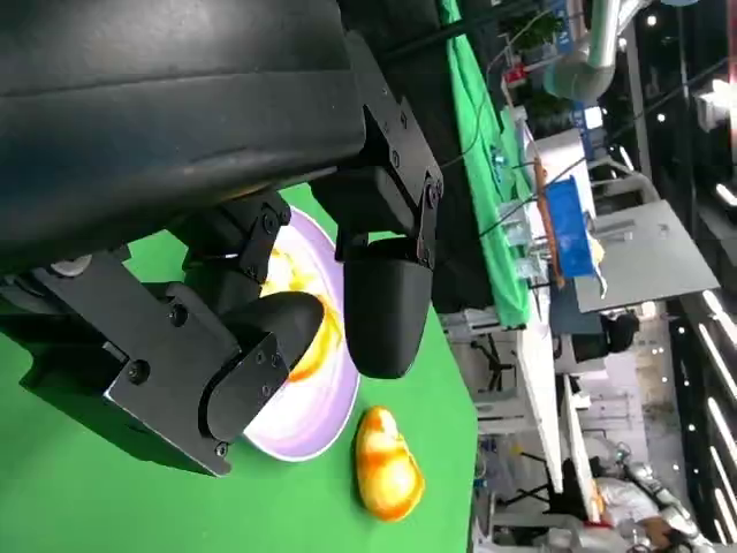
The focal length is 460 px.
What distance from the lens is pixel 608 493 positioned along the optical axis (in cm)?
198.0

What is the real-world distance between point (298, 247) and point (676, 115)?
4941mm

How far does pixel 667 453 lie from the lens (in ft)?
12.540

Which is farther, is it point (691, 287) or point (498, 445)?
point (498, 445)

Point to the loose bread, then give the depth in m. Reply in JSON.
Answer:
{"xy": [387, 466], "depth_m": 0.411}

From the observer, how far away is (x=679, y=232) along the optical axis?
146.5 cm

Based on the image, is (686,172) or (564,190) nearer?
(564,190)

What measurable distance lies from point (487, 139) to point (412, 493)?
837 mm

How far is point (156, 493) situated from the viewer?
0.242 m

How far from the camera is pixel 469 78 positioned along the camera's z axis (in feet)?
3.395

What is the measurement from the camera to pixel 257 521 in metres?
0.303

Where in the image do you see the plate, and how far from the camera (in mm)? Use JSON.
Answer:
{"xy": [302, 427], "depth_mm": 362}

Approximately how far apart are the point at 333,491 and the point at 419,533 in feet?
0.633

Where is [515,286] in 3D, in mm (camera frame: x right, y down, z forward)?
(327, 19, 1057)

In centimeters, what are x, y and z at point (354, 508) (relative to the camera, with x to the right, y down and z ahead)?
(-1.9, 21.1, 41.1)

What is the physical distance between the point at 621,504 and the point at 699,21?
4058 millimetres

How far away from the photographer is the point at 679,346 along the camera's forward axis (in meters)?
3.697

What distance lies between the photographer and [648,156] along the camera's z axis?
4.329m

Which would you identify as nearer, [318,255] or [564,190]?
[318,255]
